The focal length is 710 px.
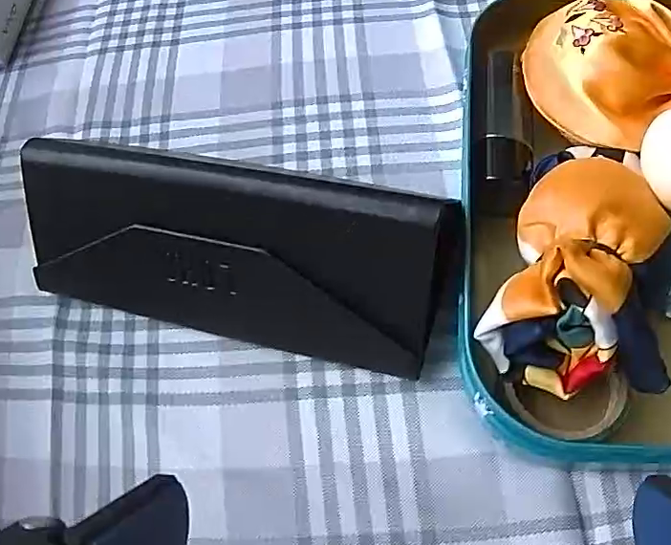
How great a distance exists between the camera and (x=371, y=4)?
1.146ft

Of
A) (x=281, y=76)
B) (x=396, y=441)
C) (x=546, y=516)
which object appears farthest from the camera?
(x=281, y=76)

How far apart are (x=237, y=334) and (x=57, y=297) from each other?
8.8cm

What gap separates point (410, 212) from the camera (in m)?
0.218

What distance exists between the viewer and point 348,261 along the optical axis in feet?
0.757

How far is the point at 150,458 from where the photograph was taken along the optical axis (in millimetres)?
251

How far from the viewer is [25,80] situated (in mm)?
363

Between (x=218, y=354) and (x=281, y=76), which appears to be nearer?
(x=218, y=354)

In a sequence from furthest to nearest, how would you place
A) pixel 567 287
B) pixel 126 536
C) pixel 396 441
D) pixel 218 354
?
pixel 218 354
pixel 396 441
pixel 567 287
pixel 126 536

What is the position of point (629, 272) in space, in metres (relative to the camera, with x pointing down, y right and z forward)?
(-0.001, 0.086, 0.198)

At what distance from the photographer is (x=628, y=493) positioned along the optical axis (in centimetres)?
21.9

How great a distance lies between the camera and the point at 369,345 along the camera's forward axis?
24.2cm

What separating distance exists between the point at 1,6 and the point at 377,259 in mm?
291

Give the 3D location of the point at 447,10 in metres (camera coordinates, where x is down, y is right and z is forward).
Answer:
(-0.132, 0.054, 0.341)

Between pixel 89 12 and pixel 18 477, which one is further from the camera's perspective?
pixel 89 12

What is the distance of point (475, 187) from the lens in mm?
257

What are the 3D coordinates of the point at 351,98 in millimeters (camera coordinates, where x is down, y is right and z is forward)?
(-79, 6, 319)

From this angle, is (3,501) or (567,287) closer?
(567,287)

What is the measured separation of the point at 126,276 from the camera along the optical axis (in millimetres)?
263

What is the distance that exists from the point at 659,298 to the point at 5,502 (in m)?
0.255

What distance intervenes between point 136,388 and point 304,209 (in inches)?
3.91

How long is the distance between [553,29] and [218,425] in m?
0.200

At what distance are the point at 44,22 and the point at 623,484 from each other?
0.390m
